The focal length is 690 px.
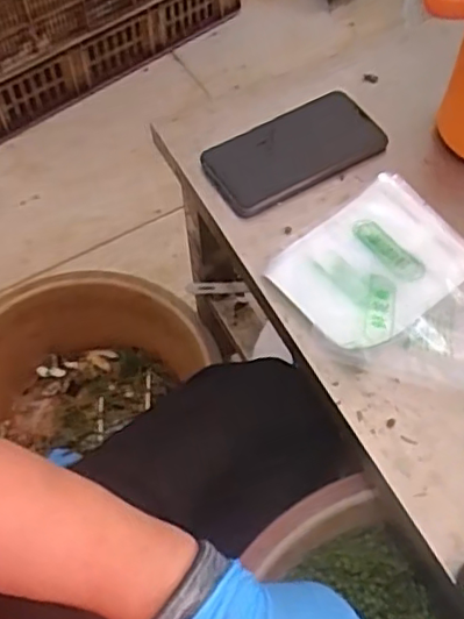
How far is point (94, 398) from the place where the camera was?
3.204 ft

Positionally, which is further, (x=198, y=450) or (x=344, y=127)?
(x=344, y=127)

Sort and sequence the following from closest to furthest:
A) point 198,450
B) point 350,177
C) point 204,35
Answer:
1. point 198,450
2. point 350,177
3. point 204,35

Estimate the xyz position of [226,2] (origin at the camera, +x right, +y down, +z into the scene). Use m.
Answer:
(-0.012, -0.638, 1.428)

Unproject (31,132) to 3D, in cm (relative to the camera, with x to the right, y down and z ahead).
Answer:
(-36.2, -32.3, 127.9)

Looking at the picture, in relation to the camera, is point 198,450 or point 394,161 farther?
point 394,161

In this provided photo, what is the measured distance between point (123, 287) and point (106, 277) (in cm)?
2.7

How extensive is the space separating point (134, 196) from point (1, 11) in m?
0.344

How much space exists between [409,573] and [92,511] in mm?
290

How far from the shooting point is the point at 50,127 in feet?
4.241

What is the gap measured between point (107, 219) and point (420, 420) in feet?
2.642

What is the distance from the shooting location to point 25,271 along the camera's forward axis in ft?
3.713

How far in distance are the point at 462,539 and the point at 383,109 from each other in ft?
1.264

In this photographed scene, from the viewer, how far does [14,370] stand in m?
0.986

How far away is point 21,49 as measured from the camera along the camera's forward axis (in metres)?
1.166

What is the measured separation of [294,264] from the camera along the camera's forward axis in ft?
1.763

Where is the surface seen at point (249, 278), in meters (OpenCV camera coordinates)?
(0.014, -0.025, 0.547)

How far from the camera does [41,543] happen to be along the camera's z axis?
1.163 feet

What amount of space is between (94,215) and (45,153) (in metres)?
0.184

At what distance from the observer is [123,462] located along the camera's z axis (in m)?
0.542

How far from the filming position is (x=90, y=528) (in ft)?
1.193

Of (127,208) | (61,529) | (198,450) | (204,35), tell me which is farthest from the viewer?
(204,35)
